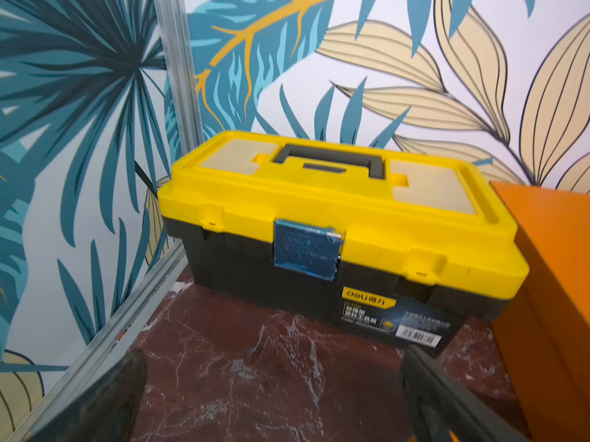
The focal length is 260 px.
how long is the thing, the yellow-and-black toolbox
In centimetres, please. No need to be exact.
Approximately 33 centimeters.
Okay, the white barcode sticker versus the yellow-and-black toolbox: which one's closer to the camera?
It looks like the yellow-and-black toolbox is nearer.
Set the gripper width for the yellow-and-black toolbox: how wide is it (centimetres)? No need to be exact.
Roughly 22 centimeters.
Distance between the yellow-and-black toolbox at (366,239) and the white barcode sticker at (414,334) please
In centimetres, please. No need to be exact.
Best guess: 14 centimeters.
